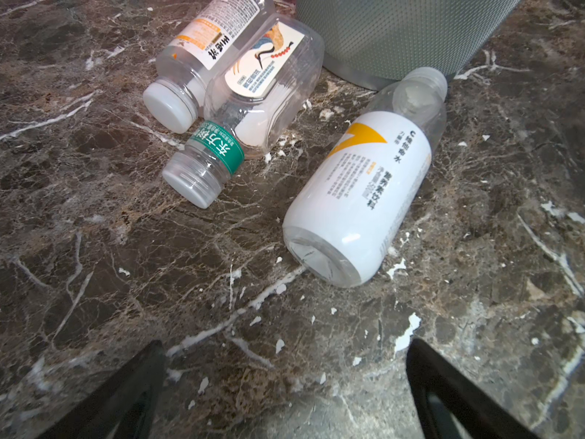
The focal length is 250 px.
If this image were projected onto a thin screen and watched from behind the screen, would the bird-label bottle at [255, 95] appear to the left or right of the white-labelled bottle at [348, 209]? right
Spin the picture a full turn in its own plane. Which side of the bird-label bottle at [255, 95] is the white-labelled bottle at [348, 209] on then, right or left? right
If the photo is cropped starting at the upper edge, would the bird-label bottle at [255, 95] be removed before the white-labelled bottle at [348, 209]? yes
